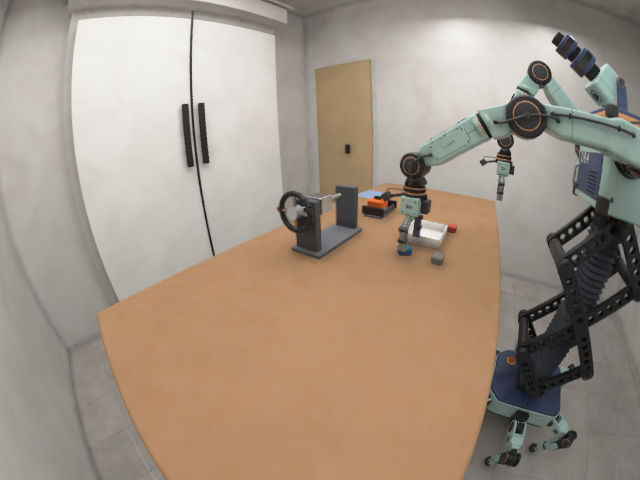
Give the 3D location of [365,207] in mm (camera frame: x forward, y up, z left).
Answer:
(1010, 136, -190)

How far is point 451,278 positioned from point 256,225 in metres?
1.88

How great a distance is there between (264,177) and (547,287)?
2.89 meters

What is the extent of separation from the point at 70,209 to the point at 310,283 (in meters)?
1.71

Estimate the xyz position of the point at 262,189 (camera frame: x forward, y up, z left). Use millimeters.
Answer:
(2150, 456, 519)

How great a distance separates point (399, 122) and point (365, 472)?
2.42 metres

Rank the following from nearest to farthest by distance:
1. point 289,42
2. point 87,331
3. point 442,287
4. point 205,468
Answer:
point 205,468
point 442,287
point 87,331
point 289,42

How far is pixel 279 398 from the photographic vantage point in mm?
306

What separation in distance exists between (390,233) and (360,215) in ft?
0.73

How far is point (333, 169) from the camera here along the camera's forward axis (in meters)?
2.68

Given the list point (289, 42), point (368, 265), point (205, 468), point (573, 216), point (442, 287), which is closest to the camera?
point (205, 468)

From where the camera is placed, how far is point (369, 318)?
465 mm

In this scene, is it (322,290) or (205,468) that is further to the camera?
(322,290)

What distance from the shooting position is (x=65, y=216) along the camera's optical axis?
39.16 inches

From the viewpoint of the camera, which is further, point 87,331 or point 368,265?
point 87,331

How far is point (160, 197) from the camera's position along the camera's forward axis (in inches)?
55.69

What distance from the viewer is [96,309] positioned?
1257 mm

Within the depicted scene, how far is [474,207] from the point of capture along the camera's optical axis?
114.4cm

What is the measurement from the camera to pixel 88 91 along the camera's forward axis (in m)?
0.79

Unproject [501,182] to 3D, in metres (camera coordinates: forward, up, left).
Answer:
(0.707, 0.209, -0.658)

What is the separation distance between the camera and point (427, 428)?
241mm

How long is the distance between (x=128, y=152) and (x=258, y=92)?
1192 mm
